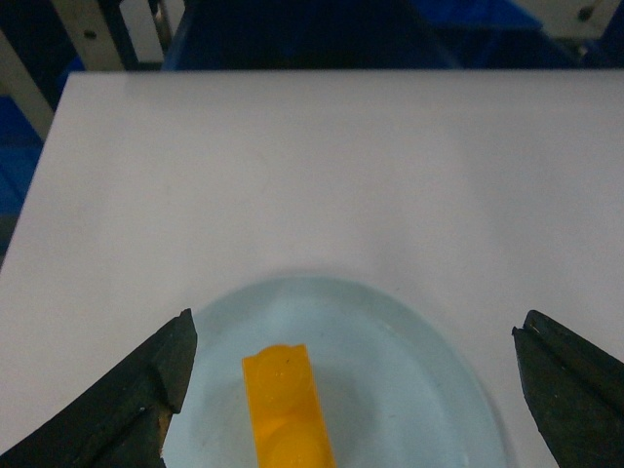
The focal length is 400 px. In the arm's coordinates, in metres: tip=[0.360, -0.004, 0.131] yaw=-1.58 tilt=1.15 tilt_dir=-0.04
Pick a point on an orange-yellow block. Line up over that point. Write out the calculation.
Orange-yellow block: pixel (288, 404)
Where the gripper would land: (328, 428)
Offset right in the image ≈ -0.019 m
Offset up in the image ≈ -0.001 m
Image right, in the arm's axes = (cos(yaw), sin(yaw)) = (cos(-1.58), sin(-1.58)) = (-0.009, -1.000)
Image up, in the arm's axes = (-sin(yaw), cos(yaw)) = (1.000, -0.009)
Move = offset right × image right + offset up × image up = -0.019 × (-0.009, -1.000) + (-0.001) × (1.000, -0.009) = (-0.001, 0.019) m
Goal = tip + move = (0.360, -0.004) + (-0.001, 0.019) = (0.359, 0.015) m
Distance to move = √((-0.001)² + 0.019²) = 0.019 m
Lined up before moving (within 0.02 m)? 0.019 < 0.02, so yes
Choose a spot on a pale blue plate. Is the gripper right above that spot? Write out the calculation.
Pale blue plate: pixel (409, 341)
Where the gripper would land: (328, 428)
Offset right in the image ≈ 0.047 m
Offset up in the image ≈ 0.043 m
Image right, in the arm's axes = (cos(yaw), sin(yaw)) = (cos(-1.58), sin(-1.58)) = (-0.009, -1.000)
Image up, in the arm's axes = (-sin(yaw), cos(yaw)) = (1.000, -0.009)
Move = offset right × image right + offset up × image up = 0.047 × (-0.009, -1.000) + 0.043 × (1.000, -0.009) = (0.043, -0.047) m
Goal = tip + move = (0.360, -0.004) + (0.043, -0.047) = (0.403, -0.051) m
Distance to move = √(0.043² + (-0.047)²) = 0.064 m
Lined up (within 0.02 m)? 0.064 ≥ 0.02, so no
